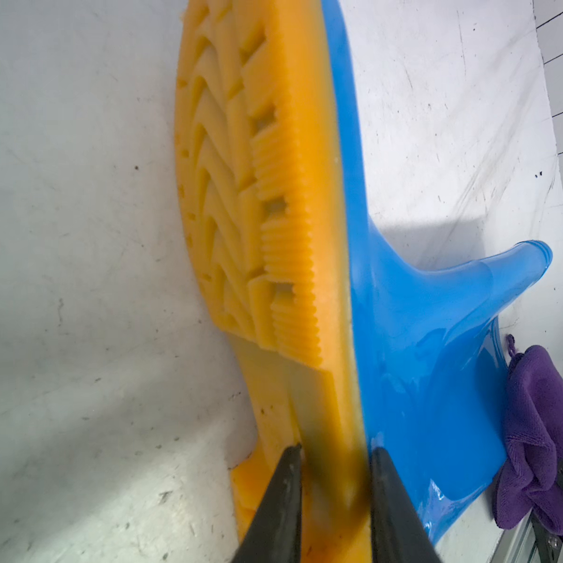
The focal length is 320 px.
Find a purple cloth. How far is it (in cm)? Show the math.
Location: (549, 430)
Edge pixels: (542, 523), (554, 367)
Apparent size = sqrt((554 - 542)^2 + (523 - 367)^2) = 156 px
Physical size: about 11.9 cm
Distance from the camera = focal length * physical size / apparent size = 320 * 11.9 / 156 = 24.4 cm
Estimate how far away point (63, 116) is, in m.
0.102
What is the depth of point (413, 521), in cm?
6.7
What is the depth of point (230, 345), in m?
0.135
